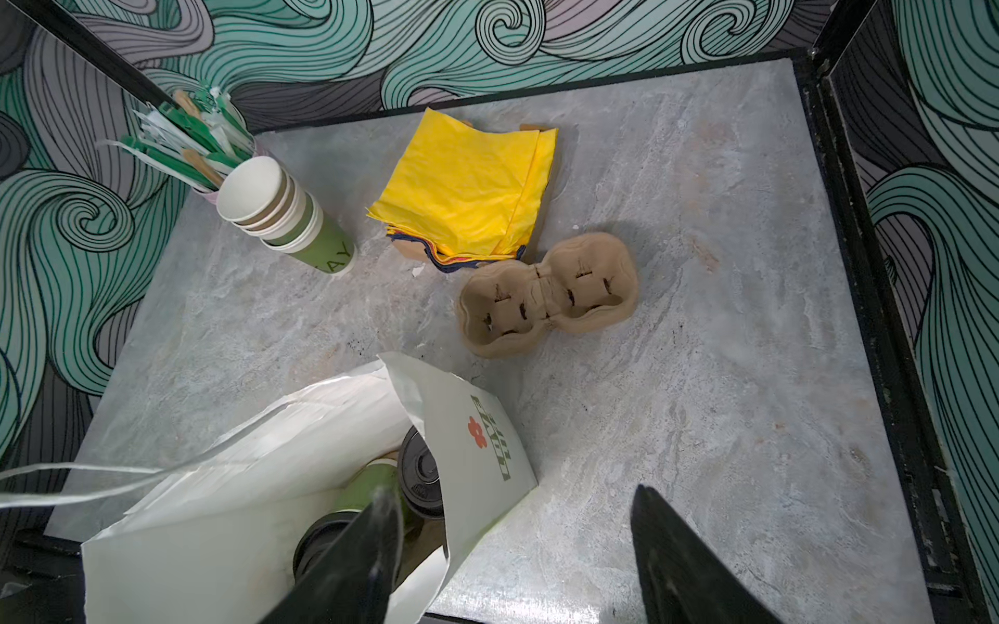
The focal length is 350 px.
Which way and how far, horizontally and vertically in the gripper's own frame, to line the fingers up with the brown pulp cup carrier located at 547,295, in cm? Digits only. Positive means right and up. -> [+4.3, -8.7]
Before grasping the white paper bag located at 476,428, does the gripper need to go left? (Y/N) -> Y
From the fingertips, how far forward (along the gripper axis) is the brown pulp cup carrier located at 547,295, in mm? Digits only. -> 321
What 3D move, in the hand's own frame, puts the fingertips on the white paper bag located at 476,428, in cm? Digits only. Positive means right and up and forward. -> [-2.9, -12.6, +15.7]
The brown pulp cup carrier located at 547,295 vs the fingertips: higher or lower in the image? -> higher
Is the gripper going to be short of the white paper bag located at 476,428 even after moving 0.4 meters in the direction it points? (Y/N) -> N
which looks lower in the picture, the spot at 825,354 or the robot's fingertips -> the robot's fingertips
